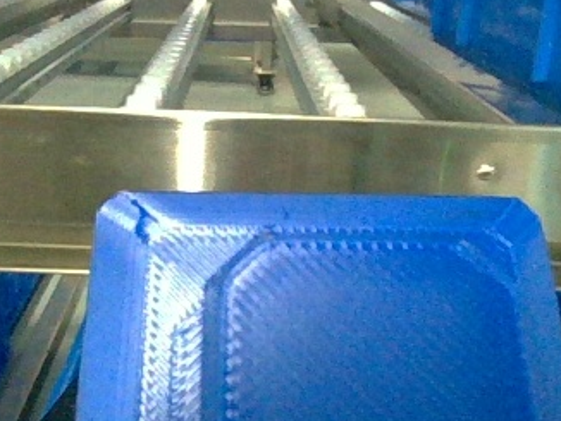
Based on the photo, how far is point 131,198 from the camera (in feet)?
0.228

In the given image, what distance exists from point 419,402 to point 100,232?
0.108 ft

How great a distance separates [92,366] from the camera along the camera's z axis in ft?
0.205

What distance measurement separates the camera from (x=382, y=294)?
6.4cm

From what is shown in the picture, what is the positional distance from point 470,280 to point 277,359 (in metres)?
0.019

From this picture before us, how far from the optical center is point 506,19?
57.1cm

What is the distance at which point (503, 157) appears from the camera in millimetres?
374

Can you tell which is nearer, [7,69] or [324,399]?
[324,399]

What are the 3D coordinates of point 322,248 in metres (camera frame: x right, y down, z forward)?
(0.004, 0.004, 0.065)

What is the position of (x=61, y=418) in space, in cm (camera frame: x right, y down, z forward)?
(-2.2, 2.1, 7.0)

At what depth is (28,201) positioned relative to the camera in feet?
1.257

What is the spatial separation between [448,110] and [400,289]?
46.7 centimetres

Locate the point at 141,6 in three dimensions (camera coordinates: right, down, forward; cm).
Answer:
(-24.6, -36.4, 122.2)

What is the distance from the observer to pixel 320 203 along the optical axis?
0.221 feet

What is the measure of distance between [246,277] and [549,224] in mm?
357

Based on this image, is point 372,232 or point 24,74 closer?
point 372,232

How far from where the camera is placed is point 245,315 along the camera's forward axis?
0.063m

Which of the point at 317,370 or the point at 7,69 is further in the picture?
the point at 7,69

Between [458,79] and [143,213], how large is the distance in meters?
0.480

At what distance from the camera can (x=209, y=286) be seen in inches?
2.50
